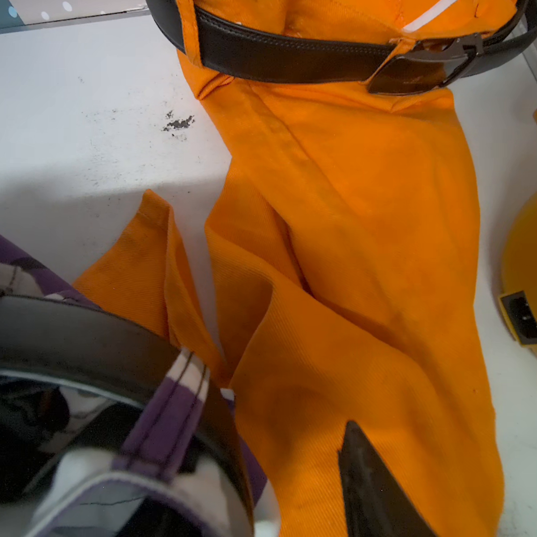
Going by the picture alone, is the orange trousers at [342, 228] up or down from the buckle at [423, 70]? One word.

Down

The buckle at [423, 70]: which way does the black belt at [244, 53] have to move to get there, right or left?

Right

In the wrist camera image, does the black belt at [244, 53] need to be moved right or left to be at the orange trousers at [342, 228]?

Right

